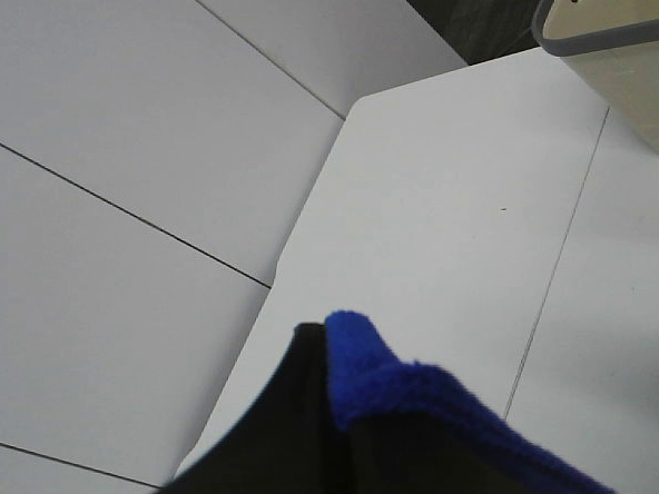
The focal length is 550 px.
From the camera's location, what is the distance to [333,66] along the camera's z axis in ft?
3.932

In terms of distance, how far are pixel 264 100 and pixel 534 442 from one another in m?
0.811

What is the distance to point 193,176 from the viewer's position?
40.25 inches

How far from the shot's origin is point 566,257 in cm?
60.7

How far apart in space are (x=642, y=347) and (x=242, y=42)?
87.9 centimetres

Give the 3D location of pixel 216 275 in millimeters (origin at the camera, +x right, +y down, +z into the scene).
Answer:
(-217, 54, 1059)

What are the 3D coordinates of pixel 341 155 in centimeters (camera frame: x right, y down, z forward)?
(2.4, -18.9, 112.3)

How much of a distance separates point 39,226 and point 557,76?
81.3 centimetres

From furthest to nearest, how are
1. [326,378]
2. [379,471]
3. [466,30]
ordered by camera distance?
1. [466,30]
2. [326,378]
3. [379,471]

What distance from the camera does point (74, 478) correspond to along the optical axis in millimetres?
933

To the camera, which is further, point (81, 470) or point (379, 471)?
point (81, 470)

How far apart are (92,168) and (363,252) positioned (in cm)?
47.6

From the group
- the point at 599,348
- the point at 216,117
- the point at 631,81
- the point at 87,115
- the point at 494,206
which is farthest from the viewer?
the point at 216,117

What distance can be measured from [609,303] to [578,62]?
0.234 metres

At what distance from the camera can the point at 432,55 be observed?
4.523 ft

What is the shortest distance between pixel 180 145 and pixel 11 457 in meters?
0.575

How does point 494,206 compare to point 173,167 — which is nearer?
point 494,206

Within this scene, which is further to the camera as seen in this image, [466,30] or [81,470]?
[466,30]

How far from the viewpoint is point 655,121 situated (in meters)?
0.509

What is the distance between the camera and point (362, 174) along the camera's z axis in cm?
102.1

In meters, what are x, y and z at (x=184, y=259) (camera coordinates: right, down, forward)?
(-0.269, 0.023, 1.021)

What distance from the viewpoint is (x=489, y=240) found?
2.306ft

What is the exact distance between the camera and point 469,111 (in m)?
0.860
